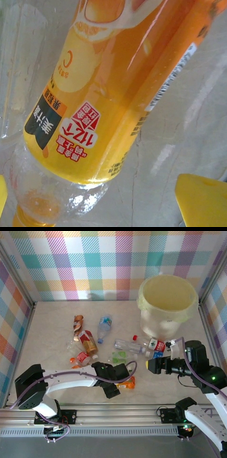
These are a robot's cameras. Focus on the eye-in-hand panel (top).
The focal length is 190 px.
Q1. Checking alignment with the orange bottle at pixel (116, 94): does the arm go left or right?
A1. right

